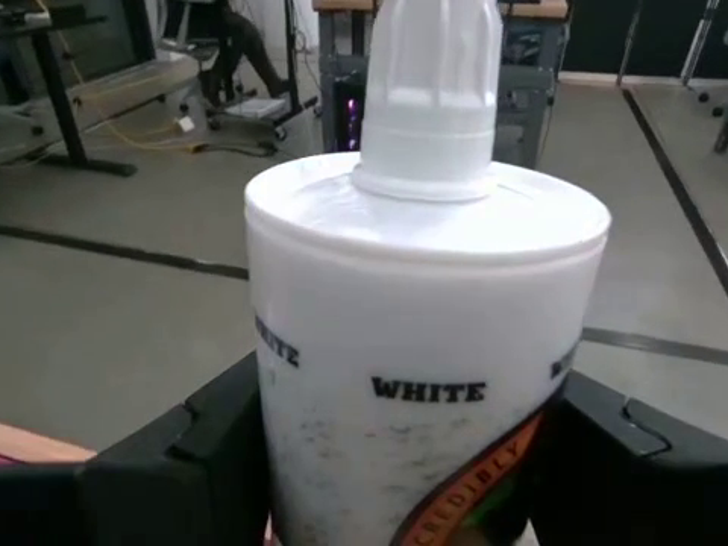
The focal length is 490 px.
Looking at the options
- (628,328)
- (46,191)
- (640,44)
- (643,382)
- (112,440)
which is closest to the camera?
(112,440)

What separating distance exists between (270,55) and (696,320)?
300.7cm

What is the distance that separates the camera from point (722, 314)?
172.1 cm

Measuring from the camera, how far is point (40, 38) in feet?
8.177

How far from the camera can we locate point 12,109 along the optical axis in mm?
3529

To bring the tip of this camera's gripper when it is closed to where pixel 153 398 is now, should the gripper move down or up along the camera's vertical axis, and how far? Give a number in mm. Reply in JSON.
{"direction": "down", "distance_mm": 356}

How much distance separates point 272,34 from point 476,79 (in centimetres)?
375.0

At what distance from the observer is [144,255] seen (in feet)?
6.856

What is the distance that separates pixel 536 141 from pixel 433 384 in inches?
118.87

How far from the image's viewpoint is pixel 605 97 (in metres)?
3.978

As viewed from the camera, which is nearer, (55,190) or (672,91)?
(55,190)

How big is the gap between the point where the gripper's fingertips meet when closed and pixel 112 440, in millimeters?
1471

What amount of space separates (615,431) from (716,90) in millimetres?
4904

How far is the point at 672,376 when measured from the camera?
1486mm

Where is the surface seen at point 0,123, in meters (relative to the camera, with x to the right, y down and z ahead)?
(-2.546, -1.046, 3.360)

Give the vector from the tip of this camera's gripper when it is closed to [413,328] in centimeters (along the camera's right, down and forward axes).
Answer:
(-0.2, -1.2, -5.3)

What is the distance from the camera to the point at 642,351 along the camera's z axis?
158.1 cm

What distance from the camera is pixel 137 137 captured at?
328.2cm

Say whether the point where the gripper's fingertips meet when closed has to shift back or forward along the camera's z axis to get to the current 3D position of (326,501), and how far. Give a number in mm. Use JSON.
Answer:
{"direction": "back", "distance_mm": 40}

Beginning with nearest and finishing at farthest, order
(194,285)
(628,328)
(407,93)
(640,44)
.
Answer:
(407,93), (628,328), (194,285), (640,44)

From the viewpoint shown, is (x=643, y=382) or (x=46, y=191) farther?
(x=46, y=191)

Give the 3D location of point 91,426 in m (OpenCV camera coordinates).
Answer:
(-0.769, 0.435, 1.363)

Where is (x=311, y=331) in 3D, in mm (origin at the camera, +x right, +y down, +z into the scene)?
(-6, 7, 61)

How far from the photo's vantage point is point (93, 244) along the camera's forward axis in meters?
2.152

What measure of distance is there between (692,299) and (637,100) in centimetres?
271.6

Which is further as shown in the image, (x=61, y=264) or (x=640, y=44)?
(x=640, y=44)
